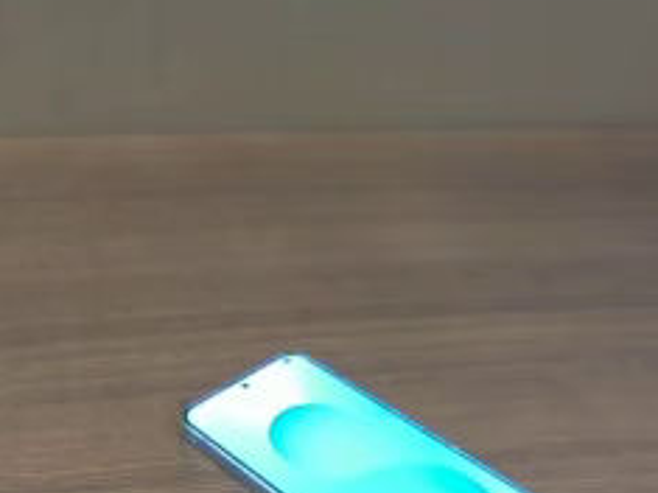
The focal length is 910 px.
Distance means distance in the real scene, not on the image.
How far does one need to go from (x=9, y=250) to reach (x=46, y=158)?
0.12 meters

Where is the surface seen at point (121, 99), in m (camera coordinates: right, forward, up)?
(-0.136, 0.594, 0.097)

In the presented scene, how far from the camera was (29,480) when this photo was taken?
315mm

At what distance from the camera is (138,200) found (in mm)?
523

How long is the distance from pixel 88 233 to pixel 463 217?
0.22 meters

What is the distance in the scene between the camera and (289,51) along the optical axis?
616 mm

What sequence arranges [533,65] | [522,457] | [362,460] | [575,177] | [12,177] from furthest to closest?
[533,65]
[575,177]
[12,177]
[522,457]
[362,460]

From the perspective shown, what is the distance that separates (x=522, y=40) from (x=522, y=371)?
0.31 metres

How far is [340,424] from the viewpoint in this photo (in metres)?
0.36

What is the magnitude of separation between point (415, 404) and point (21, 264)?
0.677 ft

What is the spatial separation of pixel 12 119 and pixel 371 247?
252 millimetres

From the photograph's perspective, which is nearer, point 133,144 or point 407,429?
point 407,429

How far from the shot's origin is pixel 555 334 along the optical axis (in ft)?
1.49

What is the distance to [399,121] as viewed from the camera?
0.67m

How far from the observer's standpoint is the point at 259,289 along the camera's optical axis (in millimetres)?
454

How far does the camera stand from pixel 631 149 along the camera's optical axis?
0.68 metres

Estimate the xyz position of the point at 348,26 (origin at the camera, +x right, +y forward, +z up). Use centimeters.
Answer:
(0.9, 62.1, 14.2)

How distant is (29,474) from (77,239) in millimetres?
182

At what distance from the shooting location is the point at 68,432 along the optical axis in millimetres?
341

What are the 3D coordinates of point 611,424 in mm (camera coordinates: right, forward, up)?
(113, 399, -74)

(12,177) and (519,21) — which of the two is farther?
(519,21)

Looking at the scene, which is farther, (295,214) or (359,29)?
(359,29)

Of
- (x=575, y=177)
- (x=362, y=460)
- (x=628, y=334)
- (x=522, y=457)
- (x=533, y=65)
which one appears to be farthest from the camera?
(x=533, y=65)
